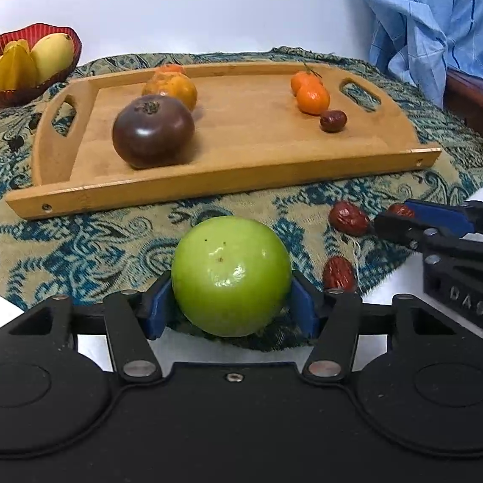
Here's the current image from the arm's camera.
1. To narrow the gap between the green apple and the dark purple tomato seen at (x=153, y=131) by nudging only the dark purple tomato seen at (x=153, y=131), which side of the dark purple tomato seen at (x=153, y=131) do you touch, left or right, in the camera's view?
left
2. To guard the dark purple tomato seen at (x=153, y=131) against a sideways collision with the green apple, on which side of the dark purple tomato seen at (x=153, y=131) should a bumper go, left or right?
right
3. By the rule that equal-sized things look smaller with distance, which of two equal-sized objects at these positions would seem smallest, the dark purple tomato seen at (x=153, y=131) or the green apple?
the dark purple tomato
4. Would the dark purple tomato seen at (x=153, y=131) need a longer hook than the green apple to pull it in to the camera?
yes
